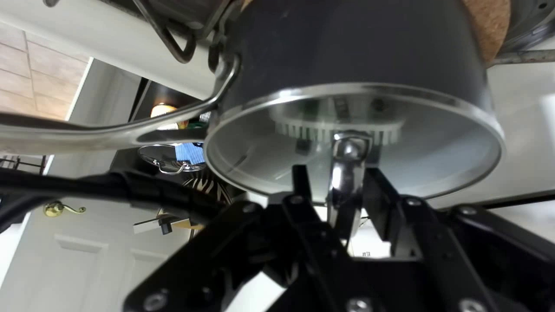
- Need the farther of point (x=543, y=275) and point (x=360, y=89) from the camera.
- point (x=360, y=89)
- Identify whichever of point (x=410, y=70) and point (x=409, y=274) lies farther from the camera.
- point (x=410, y=70)
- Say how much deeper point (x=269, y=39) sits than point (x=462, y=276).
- 75 millimetres
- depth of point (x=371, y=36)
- 134 millimetres
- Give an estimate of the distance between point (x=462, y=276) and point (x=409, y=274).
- 15 millimetres
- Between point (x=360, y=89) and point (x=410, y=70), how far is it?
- 22 millimetres
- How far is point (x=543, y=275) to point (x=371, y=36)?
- 103 millimetres
